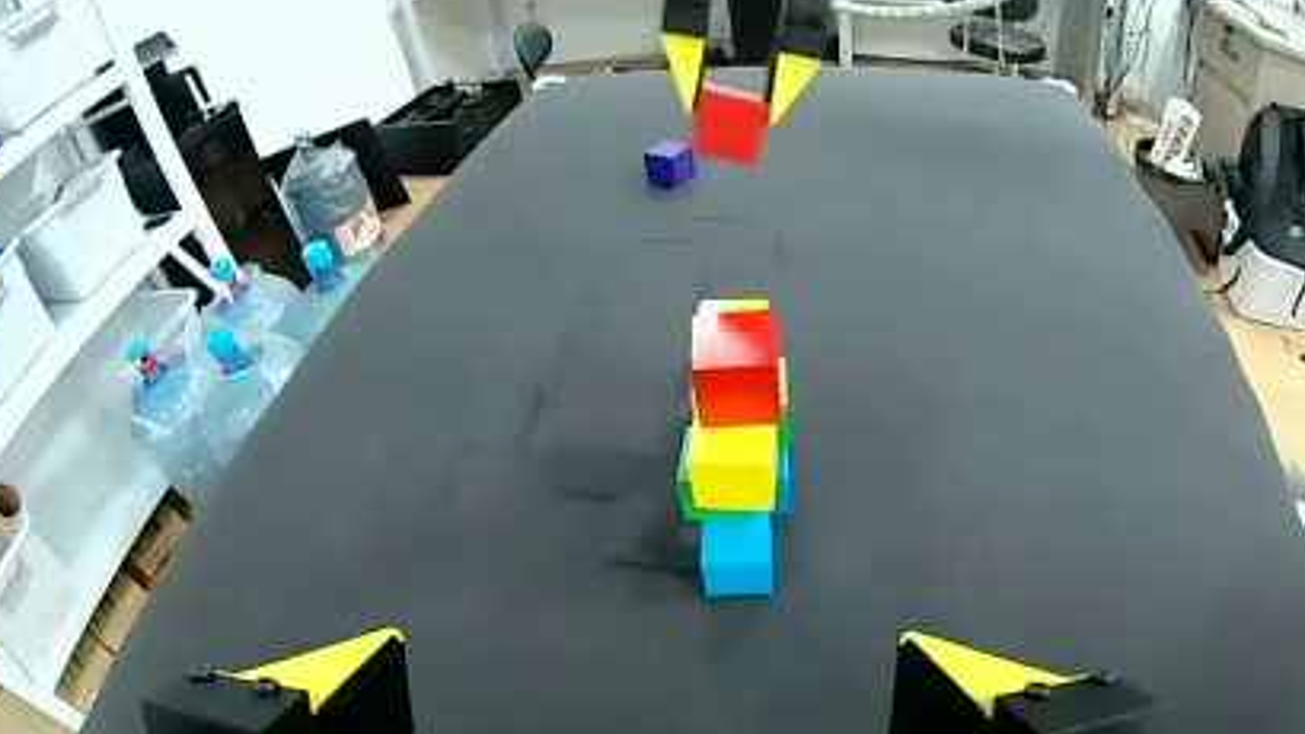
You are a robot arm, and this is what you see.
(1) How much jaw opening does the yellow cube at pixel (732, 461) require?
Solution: 3.1 cm wide.
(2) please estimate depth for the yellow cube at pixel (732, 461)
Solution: It's about 24.0 cm away.
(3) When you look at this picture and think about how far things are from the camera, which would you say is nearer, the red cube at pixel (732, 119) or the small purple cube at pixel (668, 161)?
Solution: Looks like the red cube.
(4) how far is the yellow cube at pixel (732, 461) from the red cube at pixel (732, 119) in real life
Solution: Roughly 15.1 cm.
